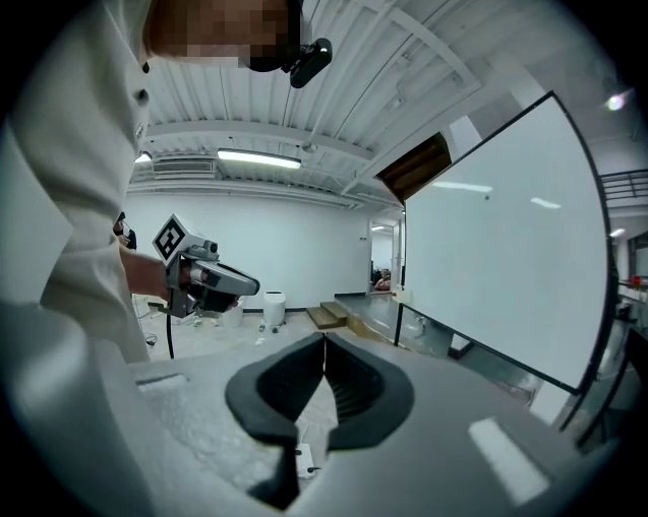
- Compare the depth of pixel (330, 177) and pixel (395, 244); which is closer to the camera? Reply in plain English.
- I'd say pixel (330, 177).
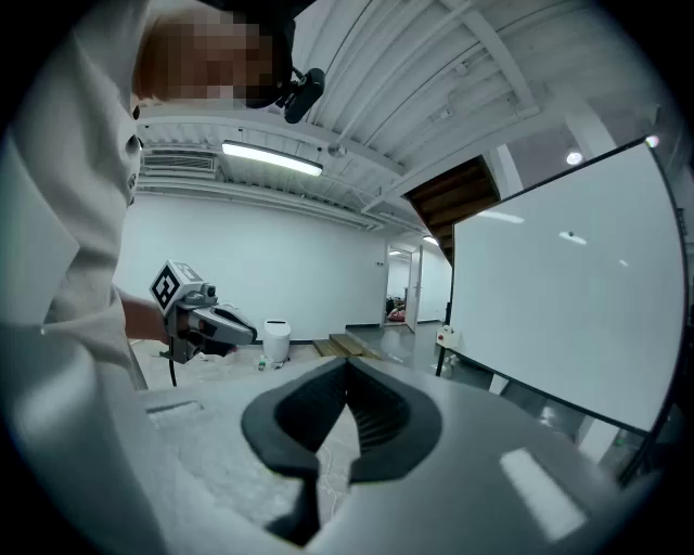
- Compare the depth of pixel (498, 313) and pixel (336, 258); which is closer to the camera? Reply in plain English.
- I'd say pixel (498, 313).
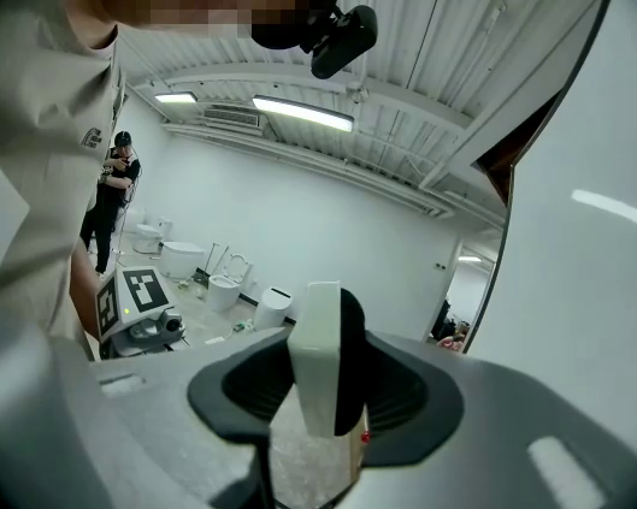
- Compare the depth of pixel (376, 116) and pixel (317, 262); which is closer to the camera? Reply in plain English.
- I'd say pixel (376, 116).
